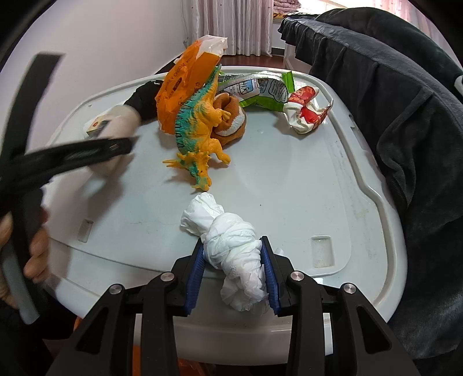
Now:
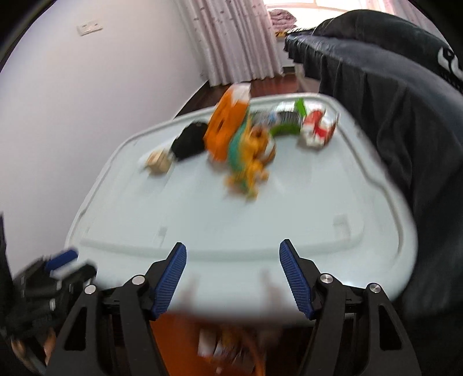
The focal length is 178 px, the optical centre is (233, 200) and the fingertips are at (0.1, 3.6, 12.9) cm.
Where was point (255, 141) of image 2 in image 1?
[219, 111]
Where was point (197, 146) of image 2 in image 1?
[148, 111]
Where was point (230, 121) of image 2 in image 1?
[189, 79]
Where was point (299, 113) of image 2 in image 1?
[286, 87]
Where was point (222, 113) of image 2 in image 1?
[183, 68]
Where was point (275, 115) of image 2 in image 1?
[254, 82]
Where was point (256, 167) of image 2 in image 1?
[214, 145]
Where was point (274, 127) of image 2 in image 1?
[249, 97]
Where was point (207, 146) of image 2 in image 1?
[157, 112]
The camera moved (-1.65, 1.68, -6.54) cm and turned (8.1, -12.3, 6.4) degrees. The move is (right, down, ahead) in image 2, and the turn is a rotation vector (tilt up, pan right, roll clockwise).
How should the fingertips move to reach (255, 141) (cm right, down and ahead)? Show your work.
Match in image 1: (219, 111)
Lens distortion: small
With the camera's turn undone = (219, 111) rotated by (-8.1, 12.3, -6.4) degrees = (249, 140)
Parallax in x = 249 − 255 = -6 px, too small to triangulate
Depth ≈ 22.3 cm
Right of the camera ≈ 2.9 cm
Down from the camera ≈ -7.8 cm
Offset = (right, down, depth) − fingertips = (2.9, -7.8, 22.3) − (0.1, 3.6, 12.9) = (2.8, -11.4, 9.4) cm
Between the fingers? no
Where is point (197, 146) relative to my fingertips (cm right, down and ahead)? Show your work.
Match in image 1: (148, 111)
Lens distortion: too large to triangulate
Depth ≈ 30.6 cm
Right of the camera ≈ -6.5 cm
Down from the camera ≈ -9.8 cm
Offset = (right, down, depth) − fingertips = (-6.5, -9.8, 30.6) − (0.1, 3.6, 12.9) = (-6.6, -13.4, 17.7) cm
Between the fingers? no
